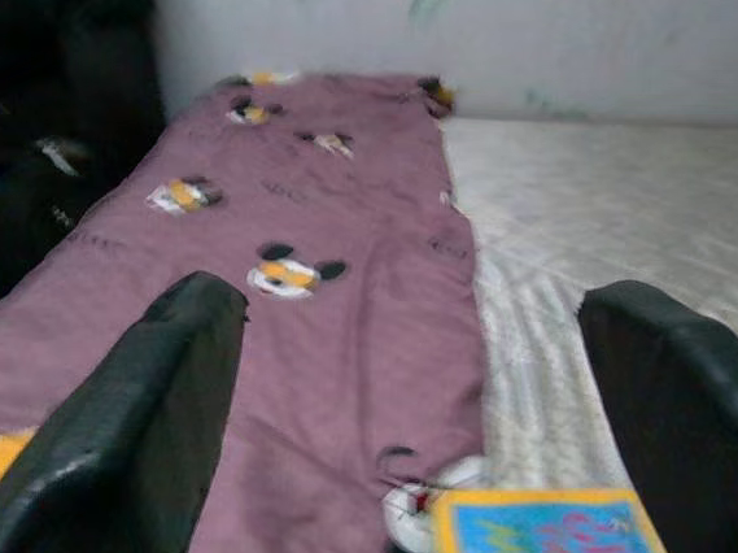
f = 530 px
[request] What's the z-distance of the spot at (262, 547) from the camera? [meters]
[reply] 0.336
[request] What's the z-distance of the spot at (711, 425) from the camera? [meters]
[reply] 0.065
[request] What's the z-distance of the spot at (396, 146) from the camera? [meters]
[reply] 1.113
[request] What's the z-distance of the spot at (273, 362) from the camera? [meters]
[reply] 0.566
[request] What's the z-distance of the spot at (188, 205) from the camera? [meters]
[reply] 0.884
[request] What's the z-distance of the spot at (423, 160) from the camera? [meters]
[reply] 1.052
